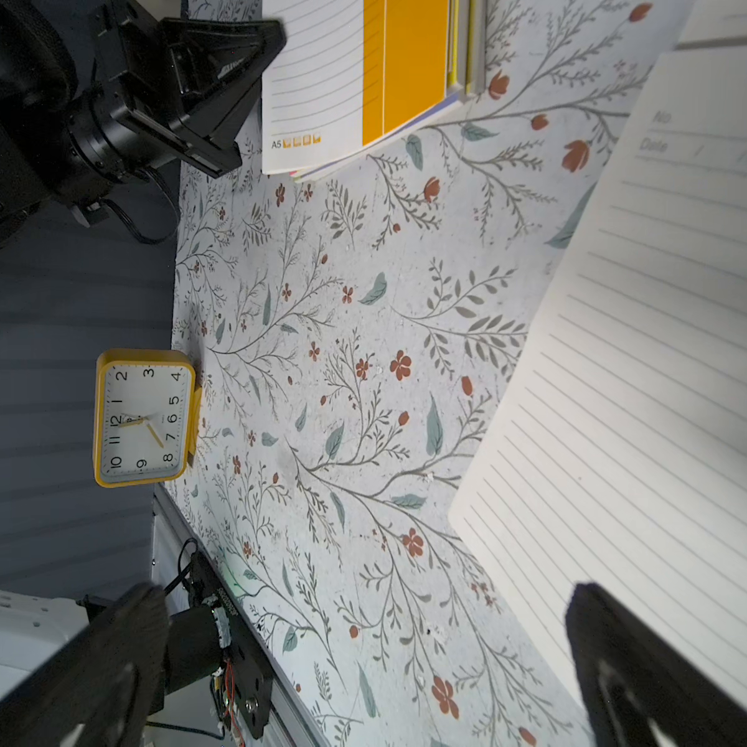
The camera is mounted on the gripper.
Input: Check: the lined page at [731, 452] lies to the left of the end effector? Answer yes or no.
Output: no
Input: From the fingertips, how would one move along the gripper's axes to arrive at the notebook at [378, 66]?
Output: right: 0.1 in, up: 4.8 in, forward: 8.2 in
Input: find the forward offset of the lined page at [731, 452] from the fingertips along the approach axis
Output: 1.9 in
